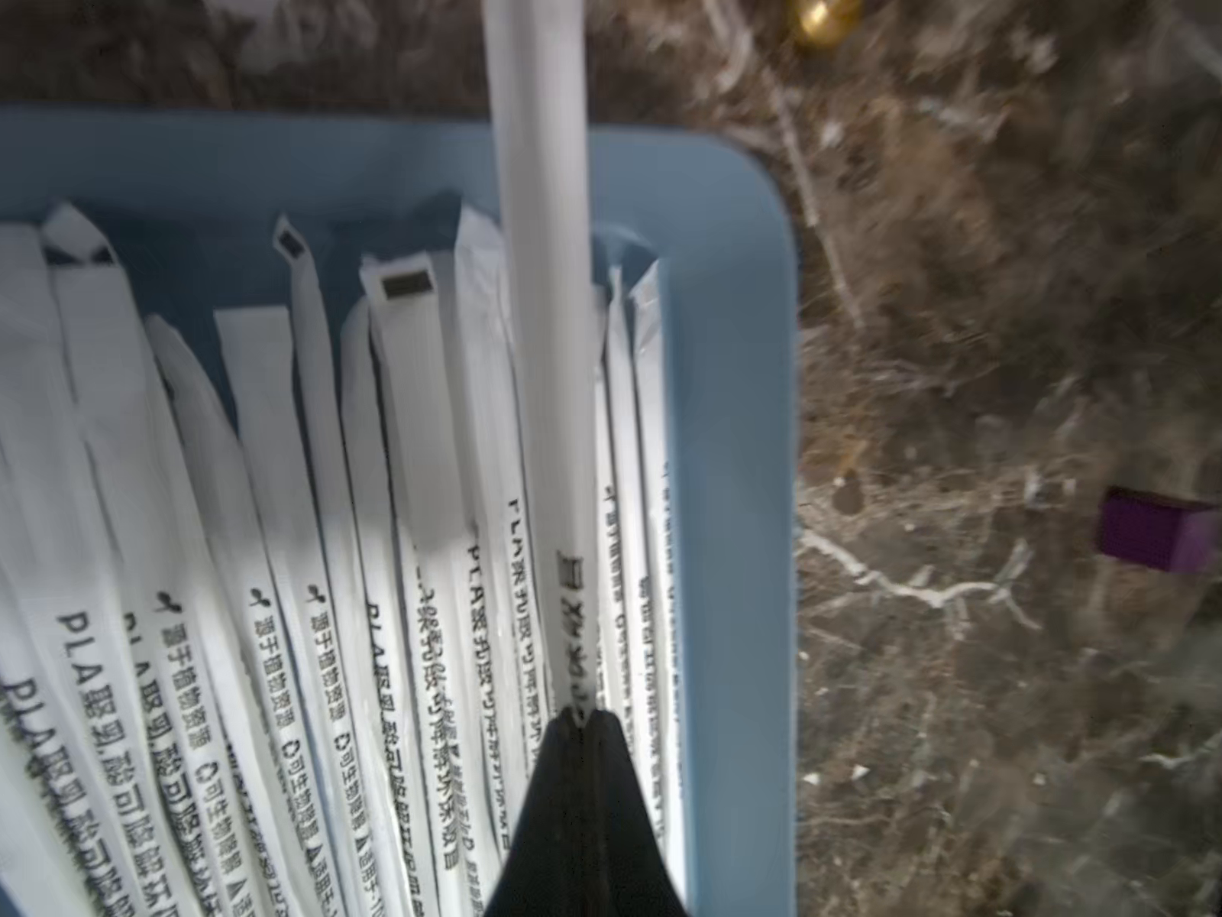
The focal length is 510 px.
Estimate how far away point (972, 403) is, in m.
0.210
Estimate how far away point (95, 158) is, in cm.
7.8
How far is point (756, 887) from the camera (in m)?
0.161
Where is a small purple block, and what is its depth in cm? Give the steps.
Position in the image: (1155, 540)
Opposite edges: (1149, 568), (1163, 496)
Size in pixels = √((1163 - 1149)² + (568 - 496)²) = 73 px
Actual size ≈ 3.3 cm
Distance from the camera = focal length · actual size / size in pixels = 510 · 3.3 / 73 = 23.1 cm
